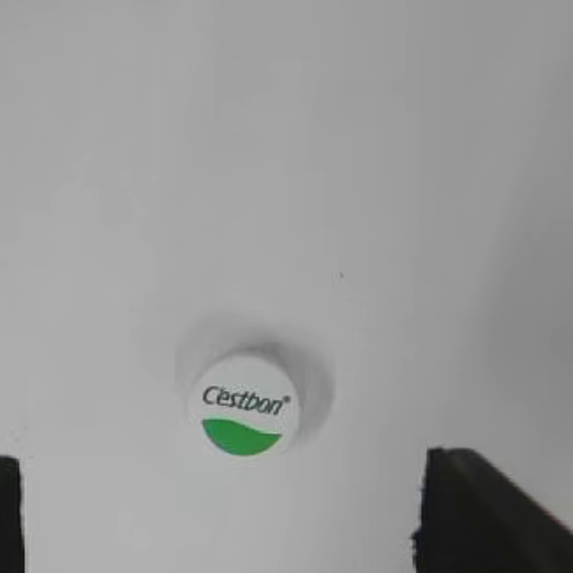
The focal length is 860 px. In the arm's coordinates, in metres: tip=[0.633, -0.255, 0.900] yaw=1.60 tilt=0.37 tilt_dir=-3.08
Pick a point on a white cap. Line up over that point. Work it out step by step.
White cap: pixel (244, 409)
Going straight down, the gripper lands at: (224, 415)
Offset right in the picture ≈ 0.005 m
Offset up in the picture ≈ 0.001 m
Picture right, in the arm's axes = (cos(yaw), sin(yaw)) = (cos(1.60), sin(1.60)) = (-0.029, 1.000)
Picture up, in the arm's axes = (-sin(yaw), cos(yaw)) = (-1.000, -0.029)
Move = offset right · picture right + offset up · picture up = 0.005 · (-0.029, 1.000) + 0.001 · (-1.000, -0.029) = (-0.001, 0.005) m
New position = tip + move = (0.633, -0.255) + (-0.001, 0.005) = (0.632, -0.250) m
Length of the move = √((-0.001)² + 0.005²) = 0.005 m
Lined up before the move (within 0.02 m)? 0.005 < 0.02, so yes
